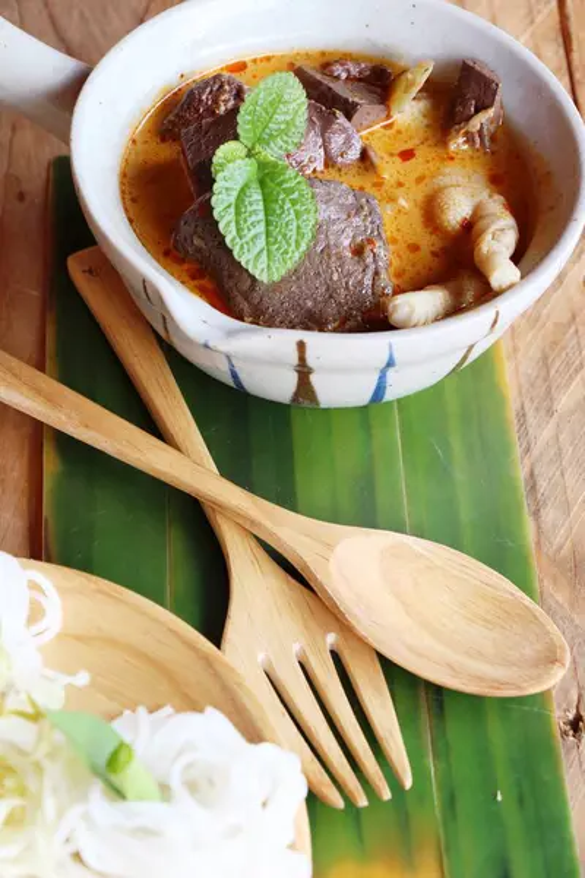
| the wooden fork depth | 451 mm. |
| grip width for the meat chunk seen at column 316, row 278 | 58 mm. |
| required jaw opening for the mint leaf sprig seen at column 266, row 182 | 26 mm. |
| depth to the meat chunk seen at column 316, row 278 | 457 mm. |
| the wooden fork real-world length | 175 mm. |
